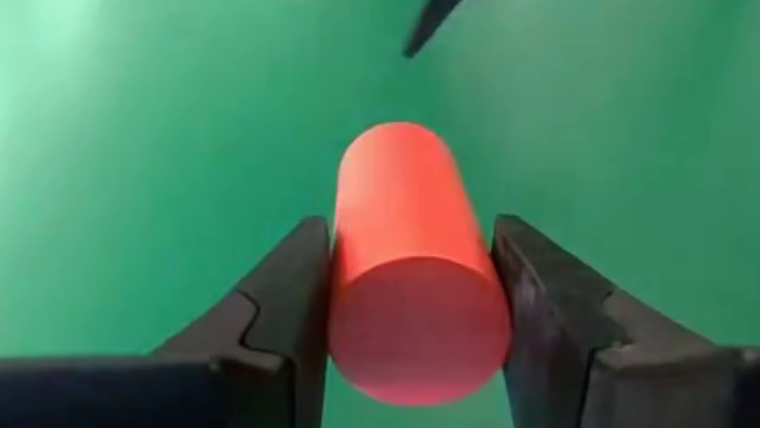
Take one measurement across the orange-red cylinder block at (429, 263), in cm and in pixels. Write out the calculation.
Real size ≈ 2.5 cm
Edges: (336, 263), (492, 263)
Size in pixels = 492 - 336 = 156 px
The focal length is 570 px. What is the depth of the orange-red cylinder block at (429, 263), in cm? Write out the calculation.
Distance = focal length × real size / size in pixels = 570 × 2.5 / 156 = 9.1 cm
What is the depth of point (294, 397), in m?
0.071
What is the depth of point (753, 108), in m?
0.304
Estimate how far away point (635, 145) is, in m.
0.297
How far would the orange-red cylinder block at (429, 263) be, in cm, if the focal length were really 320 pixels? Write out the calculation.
Distance = focal length × real size / size in pixels = 320 × 2.5 / 156 = 5.1 cm
